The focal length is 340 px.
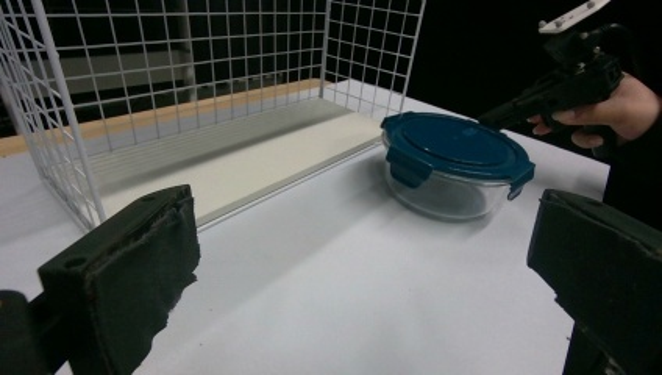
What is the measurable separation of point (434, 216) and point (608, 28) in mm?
242

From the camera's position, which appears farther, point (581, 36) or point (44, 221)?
point (581, 36)

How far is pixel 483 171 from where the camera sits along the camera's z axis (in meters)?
0.305

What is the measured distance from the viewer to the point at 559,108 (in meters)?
0.357

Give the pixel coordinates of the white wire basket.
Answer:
(194, 77)

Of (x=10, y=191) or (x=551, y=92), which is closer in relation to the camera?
(x=10, y=191)

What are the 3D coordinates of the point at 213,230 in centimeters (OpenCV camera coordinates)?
(-10.3, 3.7, 29.4)

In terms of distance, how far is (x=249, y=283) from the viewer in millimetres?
250

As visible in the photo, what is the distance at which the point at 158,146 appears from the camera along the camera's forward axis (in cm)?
37.8

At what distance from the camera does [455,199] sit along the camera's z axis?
12.94 inches

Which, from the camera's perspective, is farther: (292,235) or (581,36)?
(581,36)

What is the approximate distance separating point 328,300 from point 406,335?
0.058 meters

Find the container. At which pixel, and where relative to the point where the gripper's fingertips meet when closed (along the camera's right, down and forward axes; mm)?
[453, 167], offset (100, -25, 191)

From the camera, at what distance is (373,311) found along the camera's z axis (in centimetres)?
24.0

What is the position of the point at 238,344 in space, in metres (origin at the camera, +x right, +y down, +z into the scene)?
(-0.058, 0.097, 0.208)

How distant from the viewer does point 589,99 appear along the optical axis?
343 mm

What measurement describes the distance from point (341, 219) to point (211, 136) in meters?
0.201

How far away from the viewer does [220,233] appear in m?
0.292

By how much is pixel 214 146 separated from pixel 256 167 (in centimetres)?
6.9
